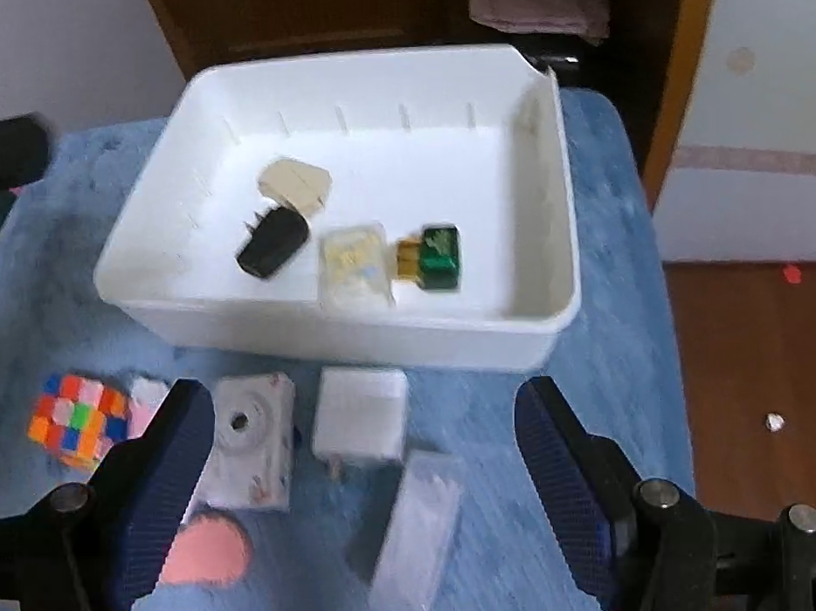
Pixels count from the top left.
Can you tell whether the white square block seen at x=360, y=419 is broader than 5 inches? (yes/no)
Answer: No.
The white square block seen at x=360, y=419 to the colour cube seen at x=79, y=419, how far? I need it in inches. Just the number.
Answer: 7.3
Estimate how far from the lens the colour cube seen at x=79, y=419 is. I need it in inches. Just the number.
Answer: 12.0
Is the white square block seen at x=360, y=419 or is the white bin seen at x=438, y=135 the farther one from the camera?
Answer: white bin
